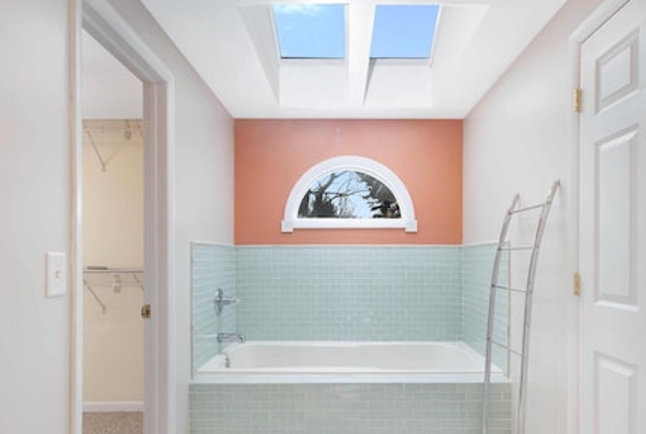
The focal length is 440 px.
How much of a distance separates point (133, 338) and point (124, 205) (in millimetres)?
1084

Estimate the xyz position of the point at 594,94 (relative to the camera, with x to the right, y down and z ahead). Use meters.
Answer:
(1.05, -0.47, 1.69)

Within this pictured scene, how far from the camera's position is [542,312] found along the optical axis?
2043 millimetres

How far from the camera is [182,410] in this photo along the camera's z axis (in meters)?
2.36

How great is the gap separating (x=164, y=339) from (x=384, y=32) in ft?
7.56

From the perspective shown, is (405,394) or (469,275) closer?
(405,394)

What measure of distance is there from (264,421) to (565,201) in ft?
6.39

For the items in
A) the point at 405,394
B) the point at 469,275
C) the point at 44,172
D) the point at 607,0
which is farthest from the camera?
the point at 469,275

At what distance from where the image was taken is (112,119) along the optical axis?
3.70 meters

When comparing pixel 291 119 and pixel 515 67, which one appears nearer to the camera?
pixel 515 67

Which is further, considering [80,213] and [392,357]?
[392,357]

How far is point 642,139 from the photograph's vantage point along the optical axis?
140cm

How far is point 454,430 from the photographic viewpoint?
2.36 metres

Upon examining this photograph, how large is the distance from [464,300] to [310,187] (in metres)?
1.54

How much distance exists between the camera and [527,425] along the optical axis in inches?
84.2

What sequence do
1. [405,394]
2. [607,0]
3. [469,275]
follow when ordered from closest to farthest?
[607,0], [405,394], [469,275]

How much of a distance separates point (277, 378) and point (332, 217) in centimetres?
149

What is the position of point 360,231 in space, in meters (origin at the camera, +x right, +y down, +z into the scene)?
(0.32, 0.13, 3.57)

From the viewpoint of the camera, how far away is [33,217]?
4.10 ft

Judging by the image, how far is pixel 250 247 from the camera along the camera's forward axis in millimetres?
3579

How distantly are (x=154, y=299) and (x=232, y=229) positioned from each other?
1.43 m

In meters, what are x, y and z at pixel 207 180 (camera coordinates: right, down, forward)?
(-0.75, -0.23, 2.94)

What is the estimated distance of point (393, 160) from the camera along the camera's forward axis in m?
3.62
